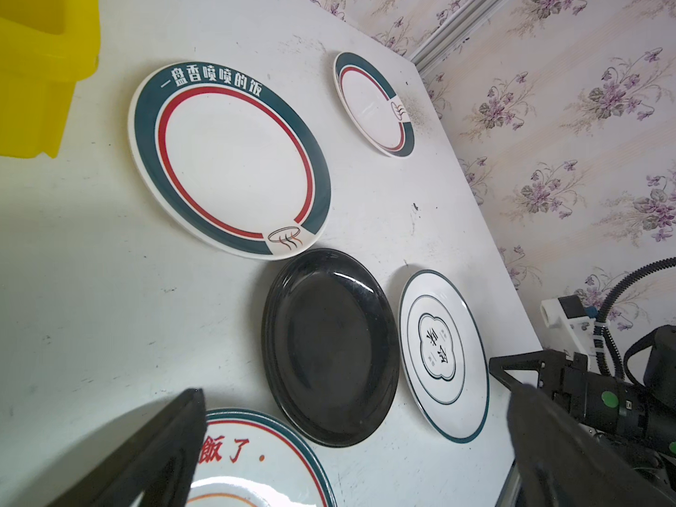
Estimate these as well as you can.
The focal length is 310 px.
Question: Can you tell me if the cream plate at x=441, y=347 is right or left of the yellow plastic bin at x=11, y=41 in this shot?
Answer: Right.

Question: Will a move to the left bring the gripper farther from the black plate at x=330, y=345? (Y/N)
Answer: N.

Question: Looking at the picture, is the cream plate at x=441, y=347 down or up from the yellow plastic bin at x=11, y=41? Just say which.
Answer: Down.

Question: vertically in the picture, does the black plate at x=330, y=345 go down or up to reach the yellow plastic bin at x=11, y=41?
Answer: Up.

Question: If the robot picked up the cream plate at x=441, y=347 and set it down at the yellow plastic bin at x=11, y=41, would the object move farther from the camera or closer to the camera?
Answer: Closer.

